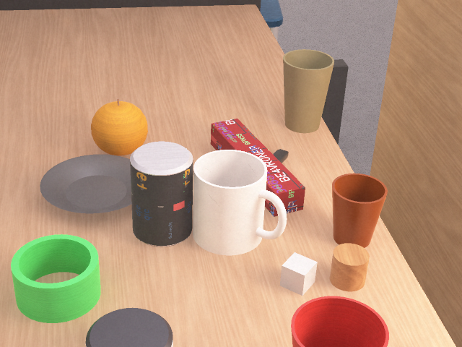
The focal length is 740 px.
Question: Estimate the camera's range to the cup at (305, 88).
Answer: 111.0cm.

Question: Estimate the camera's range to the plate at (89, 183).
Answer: 100.8cm.

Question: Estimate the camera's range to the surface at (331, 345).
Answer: 72.3cm.

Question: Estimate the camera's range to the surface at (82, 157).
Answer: 103.8cm.

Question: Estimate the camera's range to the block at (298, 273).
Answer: 82.6cm.

